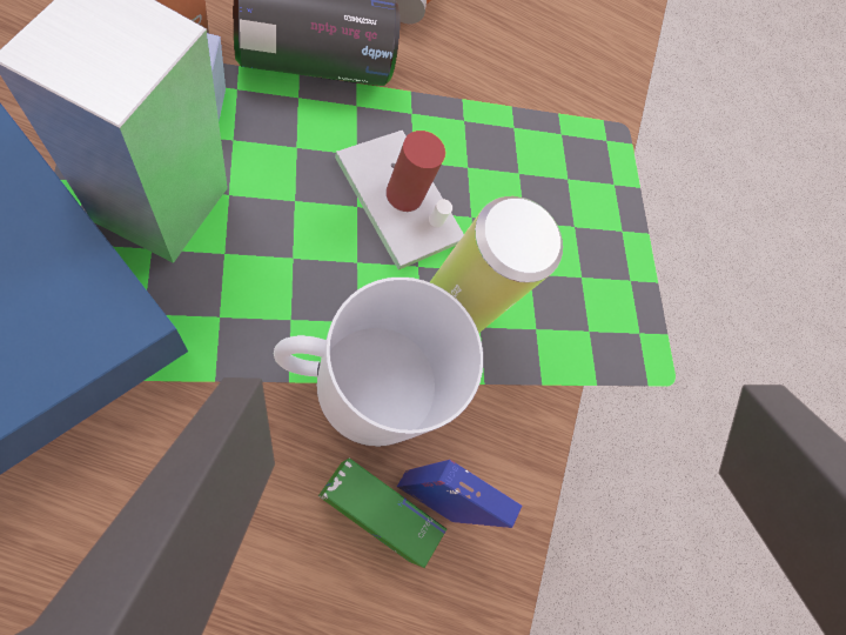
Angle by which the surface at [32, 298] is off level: 0°
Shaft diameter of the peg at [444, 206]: 13 millimeters
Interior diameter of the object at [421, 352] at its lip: 87 millimeters
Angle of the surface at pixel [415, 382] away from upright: 90°
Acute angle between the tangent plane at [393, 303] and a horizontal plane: 89°
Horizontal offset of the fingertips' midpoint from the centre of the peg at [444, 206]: 212 millimeters
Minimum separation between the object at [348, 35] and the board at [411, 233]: 39 millimeters
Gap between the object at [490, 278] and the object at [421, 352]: 11 millimeters
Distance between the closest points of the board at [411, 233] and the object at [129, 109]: 88 millimeters
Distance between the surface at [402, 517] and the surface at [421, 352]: 122 millimeters
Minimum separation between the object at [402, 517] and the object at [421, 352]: 15 millimeters
